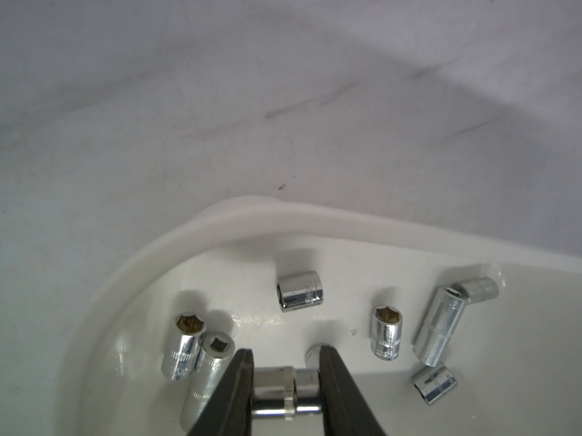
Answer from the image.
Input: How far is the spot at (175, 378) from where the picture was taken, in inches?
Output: approximately 4.6 inches
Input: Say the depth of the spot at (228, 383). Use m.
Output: approximately 0.075 meters
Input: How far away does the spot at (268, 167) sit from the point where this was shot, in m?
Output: approximately 0.111 meters
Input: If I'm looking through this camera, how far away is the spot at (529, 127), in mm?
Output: approximately 149 millimeters
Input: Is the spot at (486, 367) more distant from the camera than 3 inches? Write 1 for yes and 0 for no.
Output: 1
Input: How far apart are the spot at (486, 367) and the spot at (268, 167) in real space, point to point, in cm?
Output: approximately 20.9 centimeters
